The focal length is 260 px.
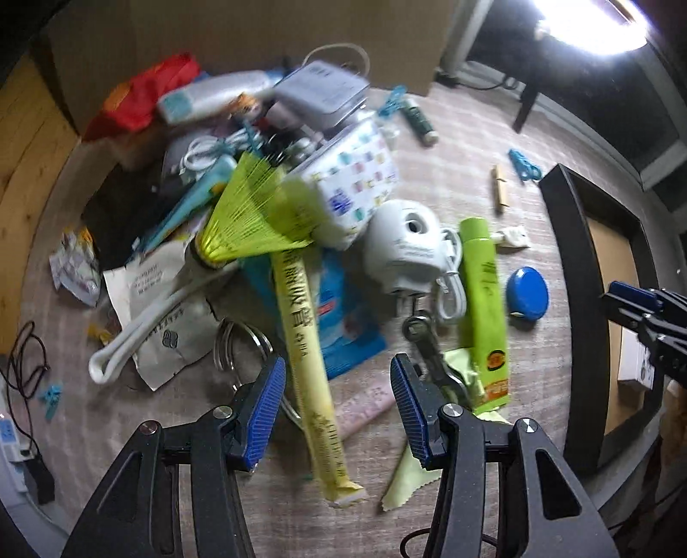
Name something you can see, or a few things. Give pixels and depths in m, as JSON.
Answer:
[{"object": "peg", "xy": [499, 189], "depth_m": 0.231}, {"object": "green tube", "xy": [480, 300], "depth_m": 0.183}]

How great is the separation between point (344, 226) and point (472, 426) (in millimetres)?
118

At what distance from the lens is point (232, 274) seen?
188 millimetres

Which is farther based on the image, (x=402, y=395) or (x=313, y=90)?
(x=313, y=90)

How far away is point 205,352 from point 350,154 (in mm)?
165

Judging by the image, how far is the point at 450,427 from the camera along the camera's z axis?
2.69 inches

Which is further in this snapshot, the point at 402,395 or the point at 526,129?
the point at 526,129

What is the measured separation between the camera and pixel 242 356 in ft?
0.57

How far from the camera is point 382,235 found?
0.17 metres

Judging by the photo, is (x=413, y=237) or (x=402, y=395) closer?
(x=402, y=395)

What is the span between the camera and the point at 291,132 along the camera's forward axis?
20.1 cm

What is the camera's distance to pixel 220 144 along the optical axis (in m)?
0.20

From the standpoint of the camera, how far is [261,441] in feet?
0.24

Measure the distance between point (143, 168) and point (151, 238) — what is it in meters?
0.10

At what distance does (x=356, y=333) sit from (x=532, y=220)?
232mm

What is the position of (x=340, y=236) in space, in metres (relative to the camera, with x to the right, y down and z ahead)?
(0.000, -0.029, 0.150)

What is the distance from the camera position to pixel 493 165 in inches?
9.52

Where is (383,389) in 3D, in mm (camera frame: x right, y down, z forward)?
(31, 71, 174)
